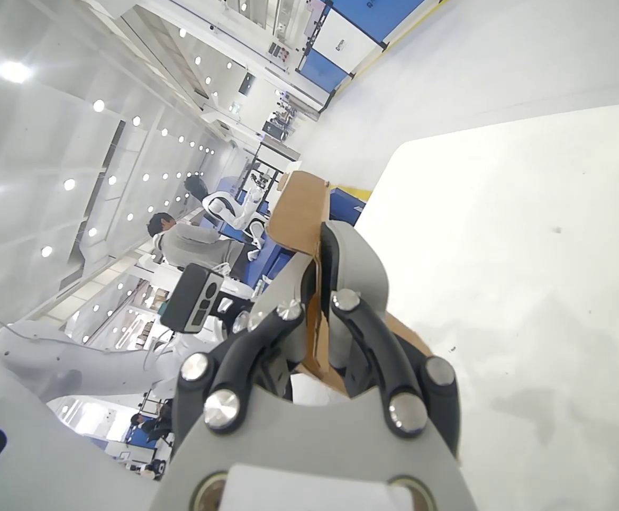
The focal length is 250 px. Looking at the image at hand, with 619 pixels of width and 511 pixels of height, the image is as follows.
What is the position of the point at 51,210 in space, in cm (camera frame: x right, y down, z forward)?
(-418.2, -70.9, 379.0)

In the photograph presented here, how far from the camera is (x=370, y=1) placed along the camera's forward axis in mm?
3096

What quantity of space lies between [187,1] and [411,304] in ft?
18.991

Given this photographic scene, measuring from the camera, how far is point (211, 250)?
6.113 feet

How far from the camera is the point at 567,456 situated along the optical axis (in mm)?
220

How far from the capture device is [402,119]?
7.620ft

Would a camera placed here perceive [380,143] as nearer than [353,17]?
Yes

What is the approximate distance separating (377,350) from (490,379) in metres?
0.336

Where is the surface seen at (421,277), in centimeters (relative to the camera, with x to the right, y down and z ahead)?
(21.2, 4.0, 46.9)

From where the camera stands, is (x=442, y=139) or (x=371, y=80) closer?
(x=442, y=139)

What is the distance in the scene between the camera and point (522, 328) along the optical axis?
0.983 feet

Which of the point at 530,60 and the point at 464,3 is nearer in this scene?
the point at 530,60

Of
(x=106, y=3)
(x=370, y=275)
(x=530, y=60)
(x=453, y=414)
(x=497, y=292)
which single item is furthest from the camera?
(x=106, y=3)

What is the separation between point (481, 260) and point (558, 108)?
130.3cm

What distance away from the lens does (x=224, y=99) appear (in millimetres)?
6268

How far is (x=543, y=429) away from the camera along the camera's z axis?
0.246 m

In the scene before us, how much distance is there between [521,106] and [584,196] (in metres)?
1.420

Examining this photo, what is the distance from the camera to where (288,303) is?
90 mm

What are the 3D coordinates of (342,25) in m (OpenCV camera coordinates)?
(0.556, -3.697, 3.718)

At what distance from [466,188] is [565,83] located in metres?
1.291

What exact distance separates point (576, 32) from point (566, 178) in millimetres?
1621

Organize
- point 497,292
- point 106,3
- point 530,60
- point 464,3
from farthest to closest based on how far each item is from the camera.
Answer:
point 106,3 → point 464,3 → point 530,60 → point 497,292

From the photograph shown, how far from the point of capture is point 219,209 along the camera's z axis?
227.6 cm
